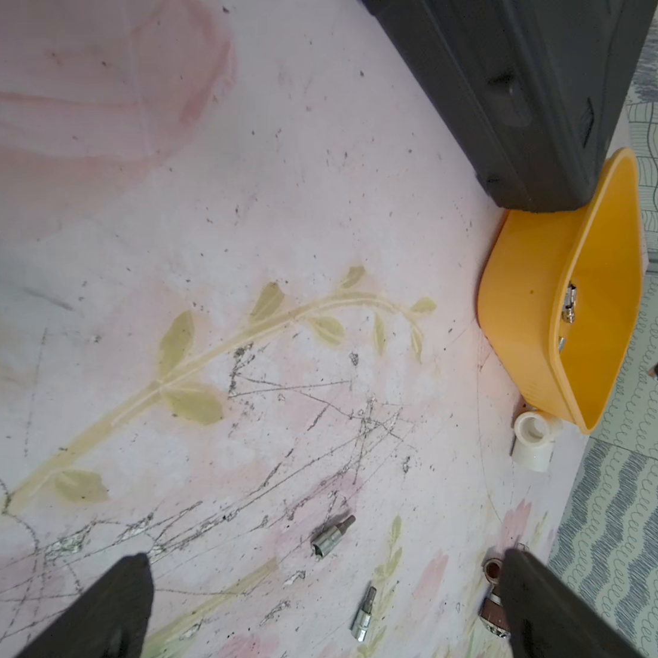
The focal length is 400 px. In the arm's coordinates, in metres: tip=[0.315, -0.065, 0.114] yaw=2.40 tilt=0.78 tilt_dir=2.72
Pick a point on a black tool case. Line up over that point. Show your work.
Black tool case: pixel (522, 68)
Going straight down, the gripper lands at: (161, 437)
Error right in the picture: about 0.149 m
Error up in the picture: about 0.142 m
Picture right, in the arm's axes = (cos(yaw), sin(yaw)) = (cos(2.40), sin(2.40)) = (-0.737, 0.675)
Picture up, in the arm's axes = (-sin(yaw), cos(yaw)) = (-0.675, -0.737)
Move = error right * picture right + error up * picture up = 0.149 * (-0.737, 0.675) + 0.142 * (-0.675, -0.737) = (-0.206, -0.004) m
New position = tip + move = (0.315, -0.065) + (-0.206, -0.004) = (0.109, -0.069) m
Length of the move = sqrt((-0.206)^2 + (-0.004)^2) = 0.206 m
Lined up before moving (within 0.02 m)? 0.206 >= 0.02, so no
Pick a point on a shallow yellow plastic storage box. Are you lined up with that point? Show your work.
Shallow yellow plastic storage box: pixel (578, 247)
Going straight down, the gripper lands at: (161, 437)
Error right in the picture: about 0.243 m
Error up in the picture: about 0.068 m
Picture right, in the arm's axes = (cos(yaw), sin(yaw)) = (cos(2.40), sin(2.40)) = (-0.737, 0.675)
Picture up, in the arm's axes = (-sin(yaw), cos(yaw)) = (-0.675, -0.737)
Move = error right * picture right + error up * picture up = 0.243 * (-0.737, 0.675) + 0.068 * (-0.675, -0.737) = (-0.225, 0.114) m
New position = tip + move = (0.315, -0.065) + (-0.225, 0.114) = (0.090, 0.049) m
Length of the move = sqrt((-0.225)^2 + 0.114^2) = 0.252 m
Lined up (within 0.02 m)? 0.252 >= 0.02, so no
